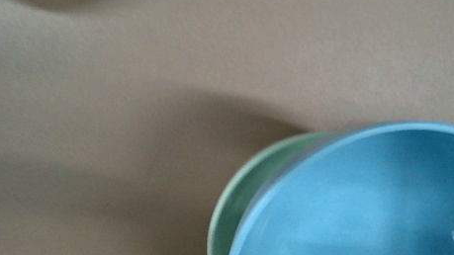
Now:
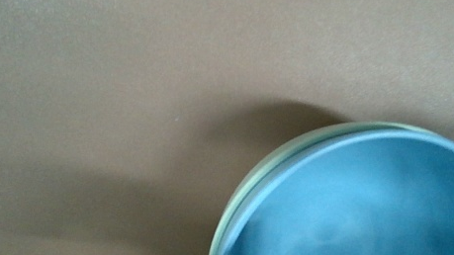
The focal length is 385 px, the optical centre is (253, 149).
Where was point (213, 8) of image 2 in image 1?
[210, 54]
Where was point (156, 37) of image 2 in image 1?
[169, 76]
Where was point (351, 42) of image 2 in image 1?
[315, 75]
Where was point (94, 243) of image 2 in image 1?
[123, 235]
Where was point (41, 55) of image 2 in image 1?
[83, 93]
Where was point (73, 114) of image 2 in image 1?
[107, 135]
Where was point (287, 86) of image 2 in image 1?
[268, 109]
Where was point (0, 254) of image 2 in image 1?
[50, 246]
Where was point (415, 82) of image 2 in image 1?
[366, 103]
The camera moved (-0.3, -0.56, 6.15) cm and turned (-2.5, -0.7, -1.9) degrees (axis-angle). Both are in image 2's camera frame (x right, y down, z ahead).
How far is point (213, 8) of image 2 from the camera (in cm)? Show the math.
Match in image 1: (210, 54)
Lens distortion: small
With the camera's turn undone = (210, 54) rotated by (2.5, 0.7, 1.9) degrees = (218, 35)
Shift in y = 35 − 8 = 27 px
Pixels from centre = 35 − 149 = -114 px
Depth = (focal length × move down − pixels from centre × move ahead) ÷ shift = (385 × (-0.56) − (-114) × 6.15) ÷ 27 = (-215.6 − (-701.1)) ÷ 27 = 485.5 ÷ 27 = 18.0 cm
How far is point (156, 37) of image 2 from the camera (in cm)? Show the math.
Match in image 1: (169, 76)
Lens distortion: small
With the camera's turn undone = (169, 76) rotated by (2.5, 0.7, 1.9) degrees = (176, 56)
Shift in x = 176 − 156 = 20 px
Pixels from centre = 176 − 253 = -77 px
Depth = (focal length × move right − pixels from centre × move ahead) ÷ shift = (385 × (-0.3) − (-77) × 6.15) ÷ 20 = (-115.5 − (-473.55)) ÷ 20 = 358.05 ÷ 20 = 17.9 cm
